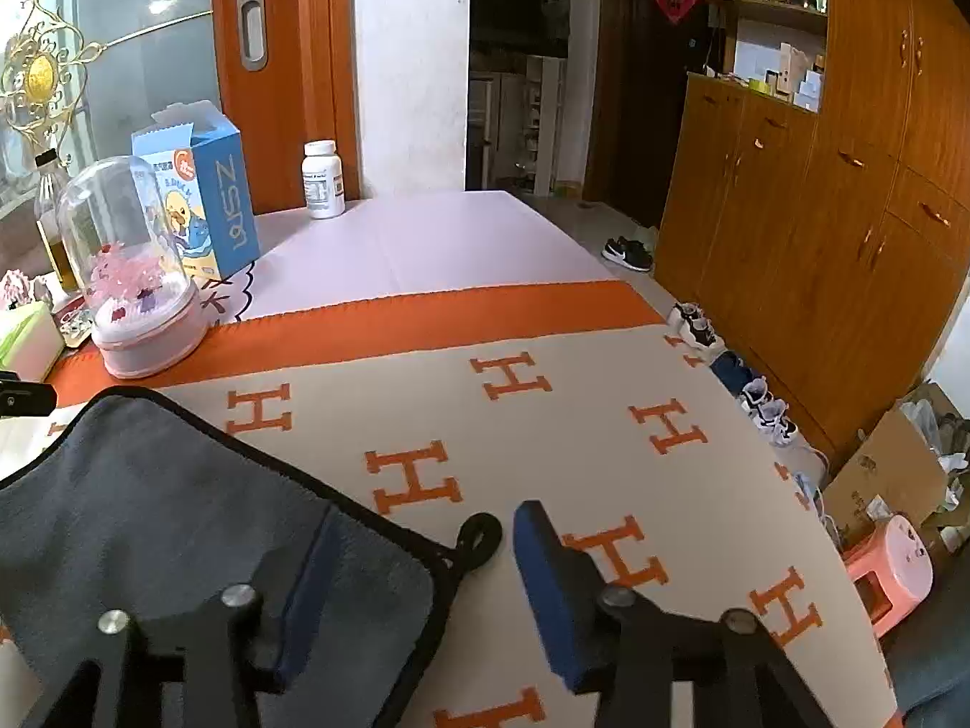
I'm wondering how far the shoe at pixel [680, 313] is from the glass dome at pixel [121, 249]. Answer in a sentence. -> The shoe at pixel [680, 313] lies at a distance from the glass dome at pixel [121, 249] of about 74 inches.
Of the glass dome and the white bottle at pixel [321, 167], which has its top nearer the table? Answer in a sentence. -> The one that's less tall is the white bottle.
